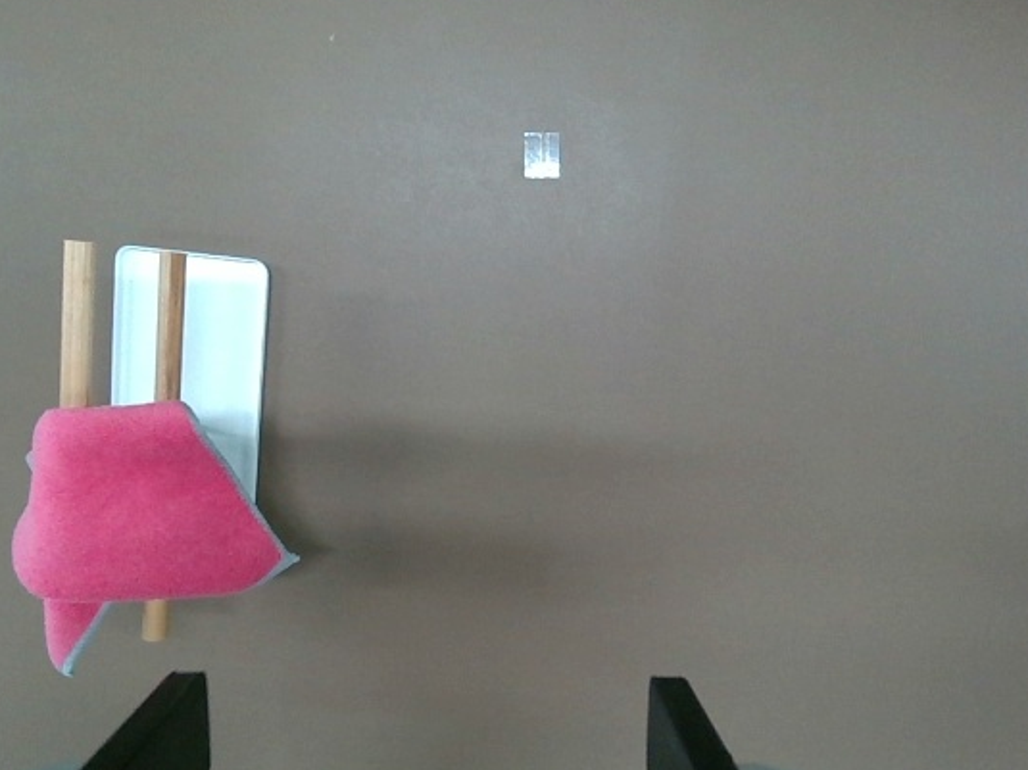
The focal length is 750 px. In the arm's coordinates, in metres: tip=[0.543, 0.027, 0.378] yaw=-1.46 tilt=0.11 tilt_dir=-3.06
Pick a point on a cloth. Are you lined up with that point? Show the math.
Cloth: at (141, 527)
Going straight down, the gripper lands at: (466, 391)
Gap right in the image ≈ -0.187 m
Gap up in the image ≈ -0.056 m
Image right, in the arm's axes = (cos(yaw), sin(yaw)) = (cos(-1.46), sin(-1.46)) = (0.111, -0.994)
Image up, in the arm's axes = (-sin(yaw), cos(yaw)) = (0.994, 0.111)
Move = gap right × image right + gap up × image up = -0.187 × (0.111, -0.994) + (-0.056) × (0.994, 0.111) = (-0.076, 0.180) m
New position = tip + move = (0.543, 0.027) + (-0.076, 0.180) = (0.467, 0.207) m
Distance to move = √((-0.076)² + 0.180²) = 0.195 m
Lined up (within 0.02 m)? 0.195 ≥ 0.02, so no
